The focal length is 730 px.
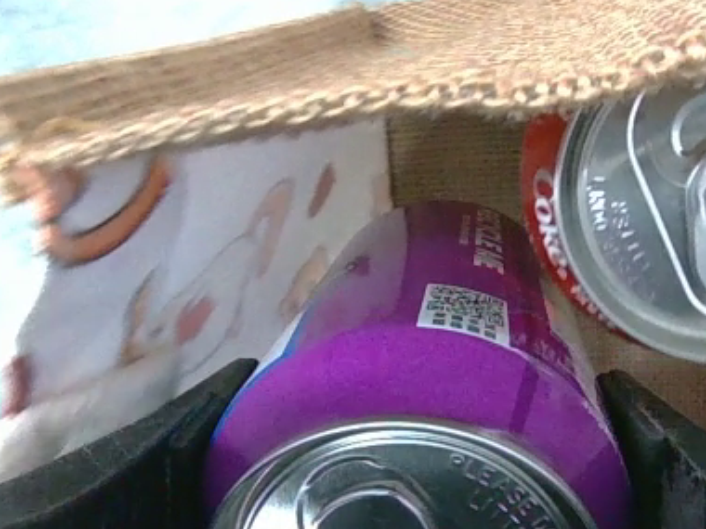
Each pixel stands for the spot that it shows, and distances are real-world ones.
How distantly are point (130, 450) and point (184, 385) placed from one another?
35 millimetres

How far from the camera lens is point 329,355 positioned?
103mm

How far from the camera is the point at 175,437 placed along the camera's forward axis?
0.110 m

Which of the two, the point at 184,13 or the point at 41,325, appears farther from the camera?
the point at 184,13

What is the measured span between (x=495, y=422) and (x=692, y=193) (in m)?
0.045

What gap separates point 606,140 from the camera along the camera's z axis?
104 millimetres

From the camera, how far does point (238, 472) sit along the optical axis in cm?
10.3

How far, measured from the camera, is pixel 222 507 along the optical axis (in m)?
0.095

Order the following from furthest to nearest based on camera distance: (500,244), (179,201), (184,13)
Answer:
(184,13)
(500,244)
(179,201)

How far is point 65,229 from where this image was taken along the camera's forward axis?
0.090 metres

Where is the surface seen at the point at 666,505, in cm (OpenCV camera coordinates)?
(4.1, 3.2, 8.9)

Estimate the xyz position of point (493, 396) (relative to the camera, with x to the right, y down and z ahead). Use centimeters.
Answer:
(1.9, 1.8, 9.5)

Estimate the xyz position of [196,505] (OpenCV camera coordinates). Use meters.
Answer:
(-0.023, 0.036, 0.112)

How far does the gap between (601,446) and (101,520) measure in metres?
0.064

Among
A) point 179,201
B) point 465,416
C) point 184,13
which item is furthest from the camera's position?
point 184,13

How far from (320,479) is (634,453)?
0.049 metres

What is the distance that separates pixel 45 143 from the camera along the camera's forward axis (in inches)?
3.27

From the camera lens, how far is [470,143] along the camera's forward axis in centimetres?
22.1

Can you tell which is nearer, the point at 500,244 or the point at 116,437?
the point at 116,437

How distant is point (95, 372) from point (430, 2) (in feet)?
0.491

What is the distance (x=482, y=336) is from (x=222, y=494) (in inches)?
1.70

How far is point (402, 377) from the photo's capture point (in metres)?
0.097
